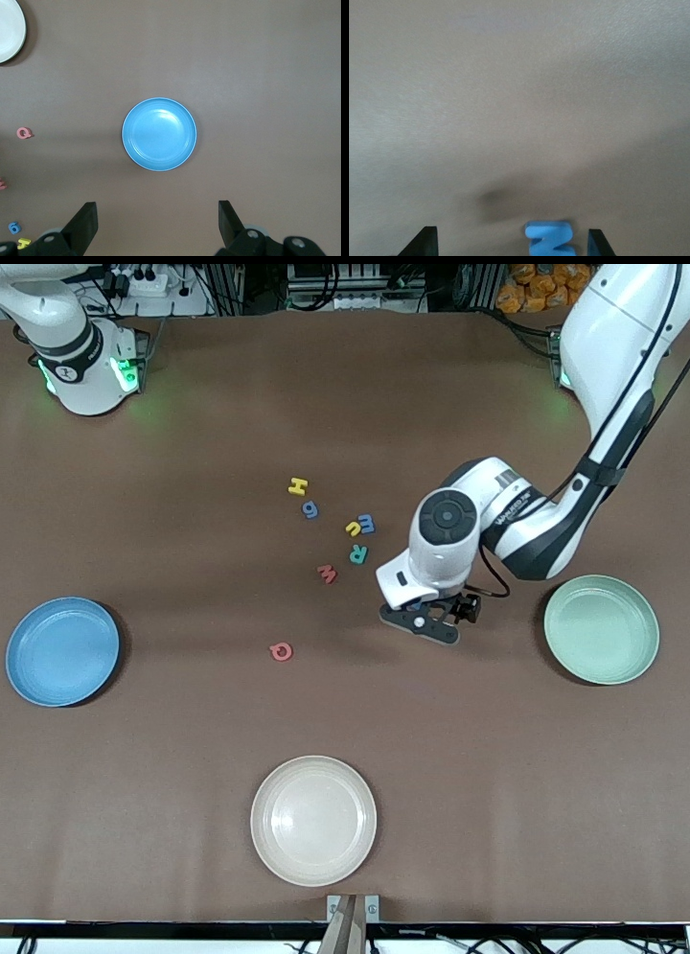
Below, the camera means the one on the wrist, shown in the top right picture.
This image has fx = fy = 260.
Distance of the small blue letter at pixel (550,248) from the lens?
17.5 centimetres
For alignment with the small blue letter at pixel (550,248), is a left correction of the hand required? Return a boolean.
false
